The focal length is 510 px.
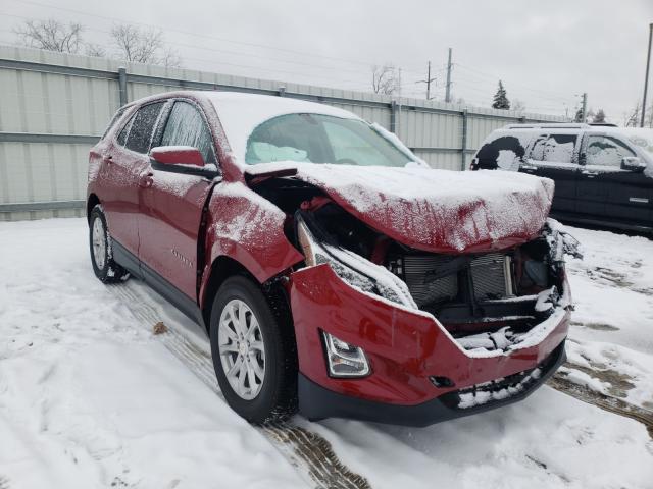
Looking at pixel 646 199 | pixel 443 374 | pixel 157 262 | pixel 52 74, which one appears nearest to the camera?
pixel 443 374

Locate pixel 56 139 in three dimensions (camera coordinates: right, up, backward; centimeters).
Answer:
(-474, 186, -891)

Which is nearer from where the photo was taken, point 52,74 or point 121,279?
point 121,279

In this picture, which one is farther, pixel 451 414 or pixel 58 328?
pixel 58 328

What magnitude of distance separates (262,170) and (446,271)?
960mm

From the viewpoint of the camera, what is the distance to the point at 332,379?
2062 millimetres

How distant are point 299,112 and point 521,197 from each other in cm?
162

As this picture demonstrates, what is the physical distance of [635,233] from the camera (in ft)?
25.4

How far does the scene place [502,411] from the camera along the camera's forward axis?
2.65 m

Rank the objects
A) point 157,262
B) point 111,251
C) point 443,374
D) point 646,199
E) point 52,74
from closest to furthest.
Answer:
point 443,374, point 157,262, point 111,251, point 646,199, point 52,74

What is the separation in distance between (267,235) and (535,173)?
297 inches

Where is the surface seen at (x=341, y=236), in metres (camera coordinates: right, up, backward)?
(0.07, 0.03, -2.29)

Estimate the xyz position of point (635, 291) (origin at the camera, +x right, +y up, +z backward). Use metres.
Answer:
(3.08, -0.47, -5.06)

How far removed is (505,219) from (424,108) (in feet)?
42.7

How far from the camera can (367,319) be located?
195 centimetres

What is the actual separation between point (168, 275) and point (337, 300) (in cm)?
164

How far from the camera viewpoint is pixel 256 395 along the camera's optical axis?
2.40 metres

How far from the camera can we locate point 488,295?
8.18 ft

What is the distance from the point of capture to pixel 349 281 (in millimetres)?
2010

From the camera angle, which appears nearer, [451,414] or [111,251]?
[451,414]

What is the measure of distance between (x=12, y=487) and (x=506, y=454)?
2.04 m

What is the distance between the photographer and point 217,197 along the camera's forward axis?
2.69 m

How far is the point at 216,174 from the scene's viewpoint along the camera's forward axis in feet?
9.10
